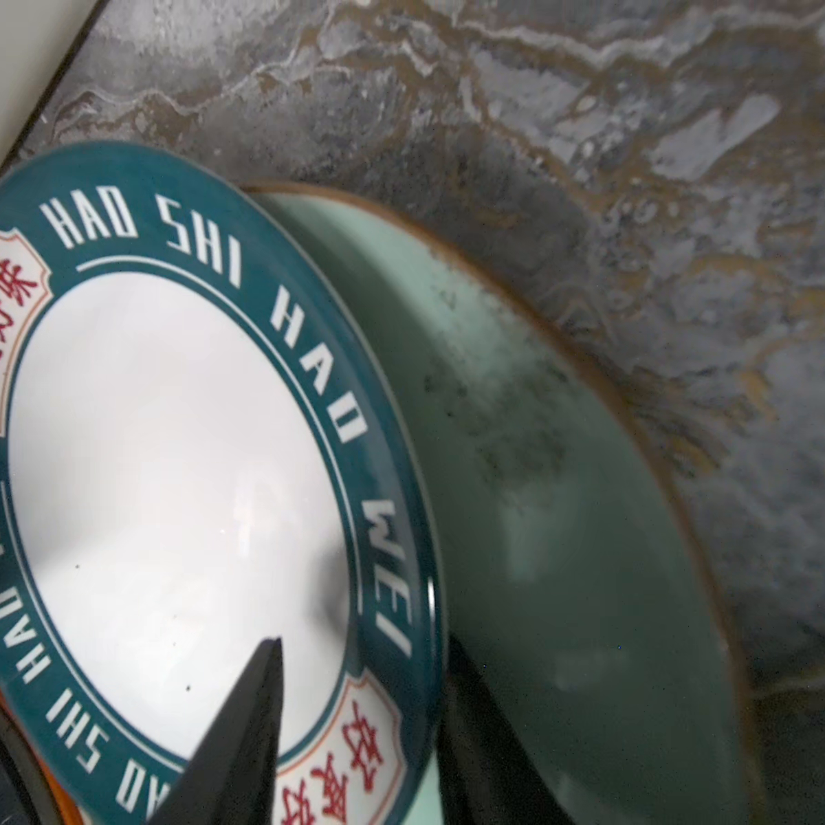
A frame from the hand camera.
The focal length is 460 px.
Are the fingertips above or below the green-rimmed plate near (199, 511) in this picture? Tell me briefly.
The fingertips appear below the green-rimmed plate near (199, 511) in the picture.
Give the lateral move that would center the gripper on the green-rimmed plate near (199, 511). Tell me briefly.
From here, 4.1 cm to the left.
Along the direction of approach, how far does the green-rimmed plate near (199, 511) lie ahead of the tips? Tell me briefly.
Roughly 3.7 cm.
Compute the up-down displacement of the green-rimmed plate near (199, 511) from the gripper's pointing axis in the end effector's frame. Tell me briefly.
You need 0.7 cm up.
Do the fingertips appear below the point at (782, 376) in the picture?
Yes.
